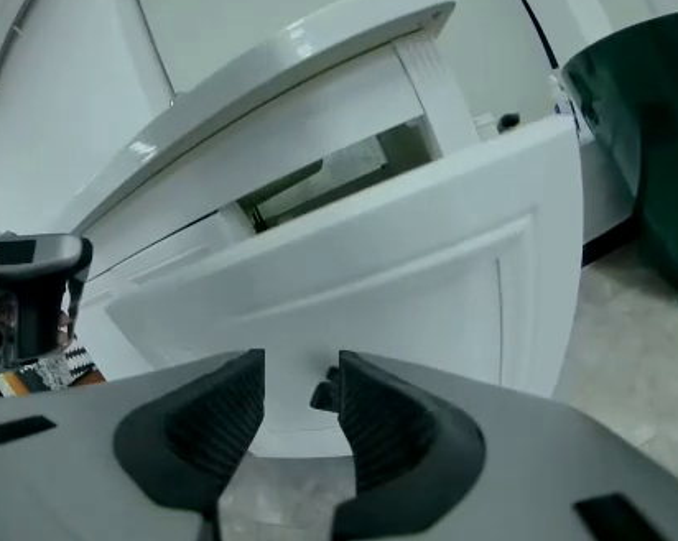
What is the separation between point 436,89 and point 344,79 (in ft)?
0.333

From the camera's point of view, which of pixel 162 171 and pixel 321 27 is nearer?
pixel 321 27

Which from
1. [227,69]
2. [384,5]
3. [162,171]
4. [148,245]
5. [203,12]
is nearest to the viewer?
[384,5]

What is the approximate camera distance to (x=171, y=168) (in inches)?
10.50

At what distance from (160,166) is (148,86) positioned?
32.95 inches

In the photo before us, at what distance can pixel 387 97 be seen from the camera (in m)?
0.228

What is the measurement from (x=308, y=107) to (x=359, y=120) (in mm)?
59

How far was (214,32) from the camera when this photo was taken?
64.0cm

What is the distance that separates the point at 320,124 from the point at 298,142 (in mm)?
32

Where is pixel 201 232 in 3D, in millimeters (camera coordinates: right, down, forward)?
(-187, -48, 305)

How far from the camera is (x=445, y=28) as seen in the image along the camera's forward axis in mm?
625

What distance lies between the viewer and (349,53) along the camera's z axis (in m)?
0.199

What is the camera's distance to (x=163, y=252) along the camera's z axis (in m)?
0.322

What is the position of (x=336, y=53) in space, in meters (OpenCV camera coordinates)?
(0.004, -0.211, 0.189)

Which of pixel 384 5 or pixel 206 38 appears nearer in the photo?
pixel 384 5

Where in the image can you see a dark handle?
(326, 393)

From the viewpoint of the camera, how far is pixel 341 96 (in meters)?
0.230

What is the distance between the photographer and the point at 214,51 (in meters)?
0.680
